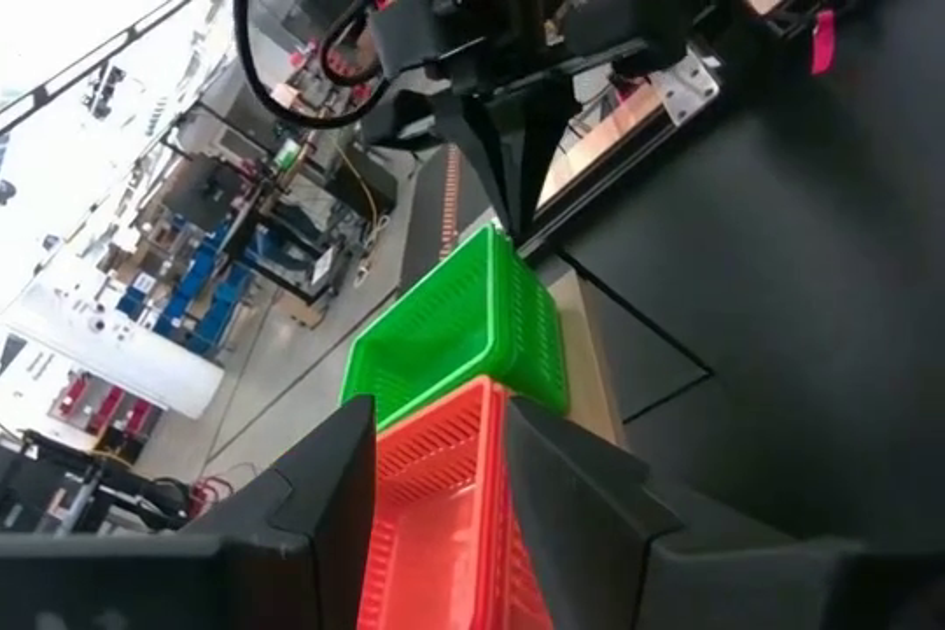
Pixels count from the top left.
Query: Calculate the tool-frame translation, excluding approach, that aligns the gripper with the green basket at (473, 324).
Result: right: 5cm; down: 8cm
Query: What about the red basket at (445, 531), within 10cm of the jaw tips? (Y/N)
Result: N
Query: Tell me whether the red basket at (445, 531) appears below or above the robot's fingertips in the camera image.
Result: below
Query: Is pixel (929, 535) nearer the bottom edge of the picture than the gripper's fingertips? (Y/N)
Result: Y
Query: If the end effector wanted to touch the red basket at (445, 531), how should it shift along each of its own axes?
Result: right: 2cm; down: 17cm; forward: 17cm
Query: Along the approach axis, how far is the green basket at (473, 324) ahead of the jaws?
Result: 27cm
